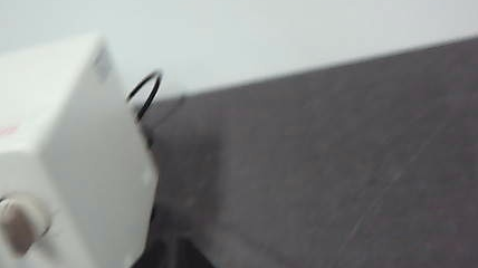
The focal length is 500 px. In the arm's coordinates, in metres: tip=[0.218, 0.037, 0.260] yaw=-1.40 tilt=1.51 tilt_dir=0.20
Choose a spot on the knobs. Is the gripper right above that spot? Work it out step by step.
Knobs: at (20, 222)
Where the gripper would land: below the picture
Offset right in the picture ≈ -0.122 m
Offset up in the picture ≈ 0.164 m
Picture right, in the arm's axes = (cos(yaw), sin(yaw)) = (cos(-1.40), sin(-1.40)) = (0.170, -0.985)
Picture up, in the arm's axes = (-sin(yaw), cos(yaw)) = (0.985, 0.170)
Move = offset right × picture right + offset up × picture up = -0.122 × (0.170, -0.985) + 0.164 × (0.985, 0.170) = (0.141, 0.148) m
Goal = tip + move = (0.218, 0.037) + (0.141, 0.148) = (0.359, 0.185) m
Distance to move = √(0.141² + 0.148²) = 0.204 m
Lined up (within 0.02 m)? 0.204 ≥ 0.02, so no
